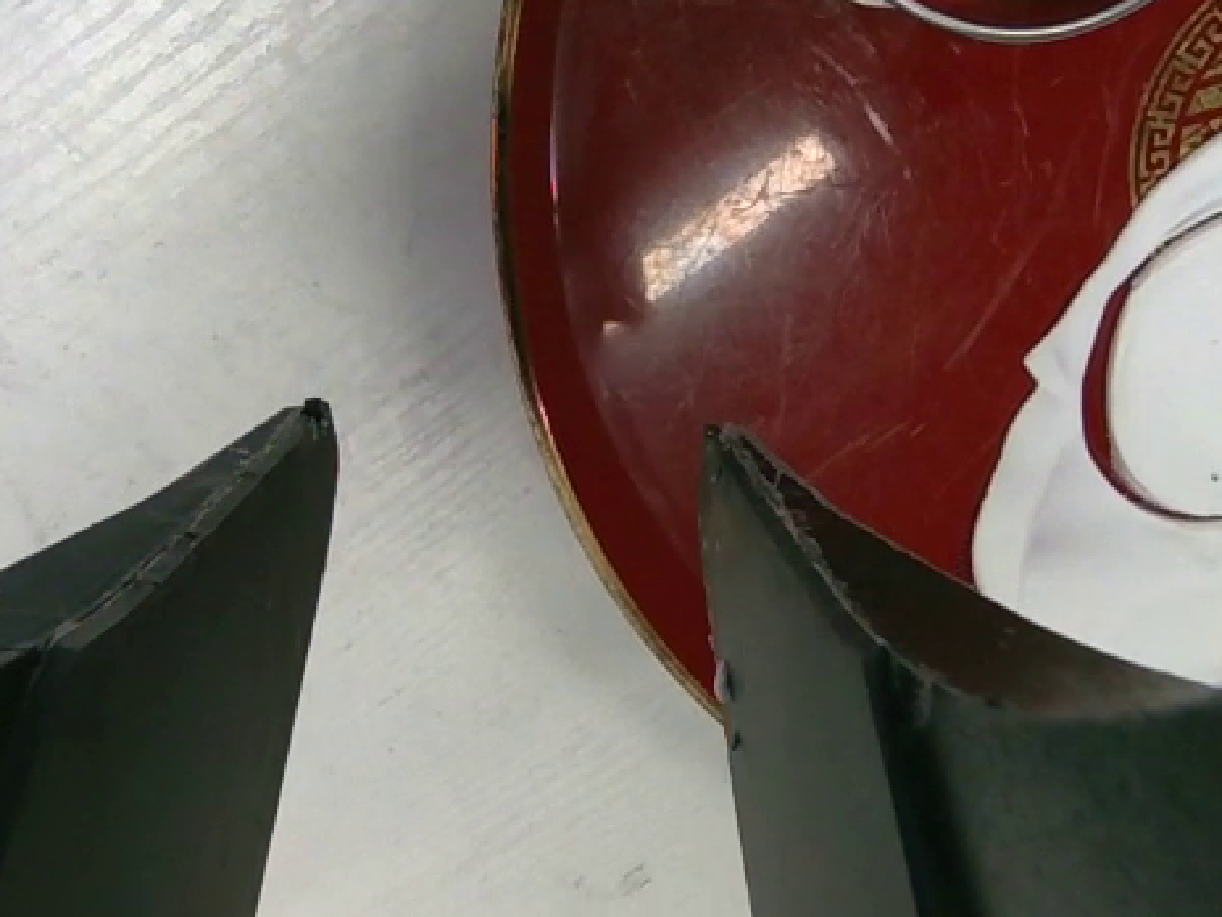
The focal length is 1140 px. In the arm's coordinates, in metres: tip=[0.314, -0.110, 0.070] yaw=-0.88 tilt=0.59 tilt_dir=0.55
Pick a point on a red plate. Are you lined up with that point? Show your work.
Red plate: pixel (815, 185)
Where the gripper would land: (501, 354)
Error right in the picture ≈ 0.057 m
Error up in the picture ≈ 0.022 m
Picture right, in the arm's axes = (cos(yaw), sin(yaw)) = (cos(-0.88), sin(-0.88)) = (0.637, -0.771)
Picture up, in the arm's axes = (-sin(yaw), cos(yaw)) = (0.771, 0.637)
Move = error right × picture right + error up × picture up = 0.057 × (0.637, -0.771) + 0.022 × (0.771, 0.637) = (0.053, -0.030) m
Goal = tip + move = (0.314, -0.110) + (0.053, -0.030) = (0.367, -0.140) m
Length of the move = √(0.053² + (-0.030)²) = 0.061 m
Lined up (within 0.02 m)? 0.061 ≥ 0.02, so no
